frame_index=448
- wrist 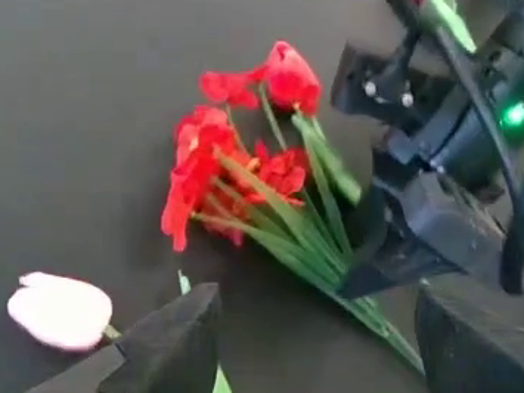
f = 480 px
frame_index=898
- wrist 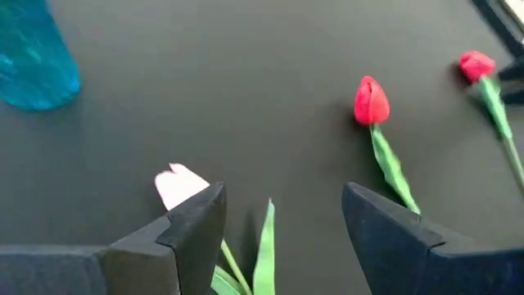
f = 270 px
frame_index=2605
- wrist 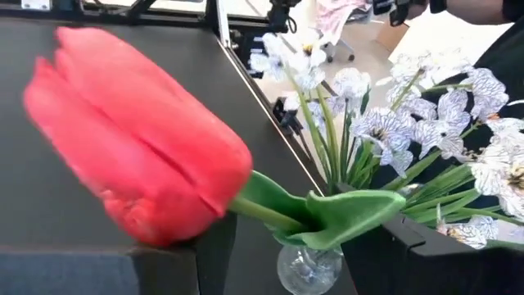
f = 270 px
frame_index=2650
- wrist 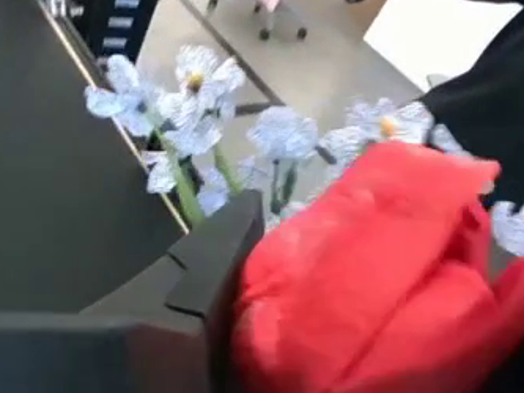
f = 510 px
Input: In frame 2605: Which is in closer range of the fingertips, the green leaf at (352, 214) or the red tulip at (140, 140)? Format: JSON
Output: {"answer": "green leaf"}
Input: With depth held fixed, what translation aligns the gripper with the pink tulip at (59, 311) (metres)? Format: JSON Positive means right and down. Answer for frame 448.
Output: {"right_m": -0.116, "down_m": 0.060}
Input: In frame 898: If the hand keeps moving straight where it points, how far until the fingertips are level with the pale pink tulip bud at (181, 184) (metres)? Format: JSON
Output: {"answer_m": 0.065}
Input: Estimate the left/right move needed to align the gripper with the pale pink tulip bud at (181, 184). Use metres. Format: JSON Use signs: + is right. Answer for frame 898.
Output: {"right_m": -0.066}
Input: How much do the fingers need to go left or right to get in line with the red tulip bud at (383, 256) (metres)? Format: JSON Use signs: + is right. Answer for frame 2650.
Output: {"right_m": 0.004}
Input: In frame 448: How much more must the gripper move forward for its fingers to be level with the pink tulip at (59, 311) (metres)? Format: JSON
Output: {"answer_m": 0.103}
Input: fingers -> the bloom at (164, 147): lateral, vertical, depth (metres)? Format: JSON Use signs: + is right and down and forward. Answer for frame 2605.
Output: {"right_m": -0.032, "down_m": -0.036, "forward_m": -0.042}
